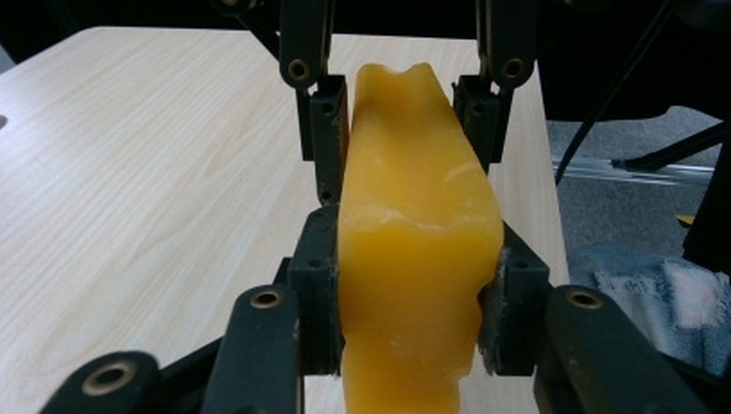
Would you say the point at [407, 124] or the point at [540, 151] is farther from the camera?
Answer: the point at [540, 151]
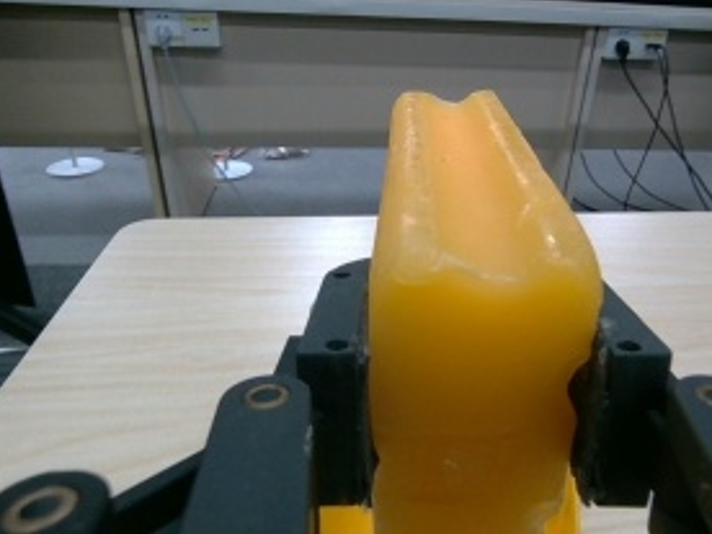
Would you say the point at [421, 290] or the point at [398, 32] is farther from the camera?
Answer: the point at [398, 32]
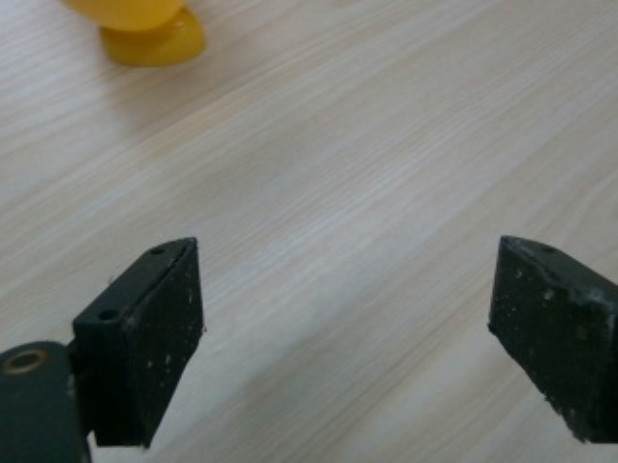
Would you say the point at [33, 272] or the point at [22, 62] is farther from the camera?
Answer: the point at [22, 62]
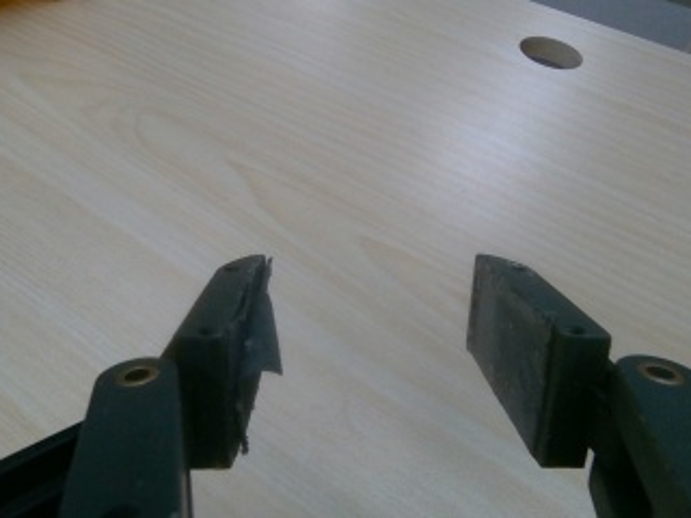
Would you say the point at [303, 184] or the point at [415, 380] is farther from the camera?
Answer: the point at [303, 184]
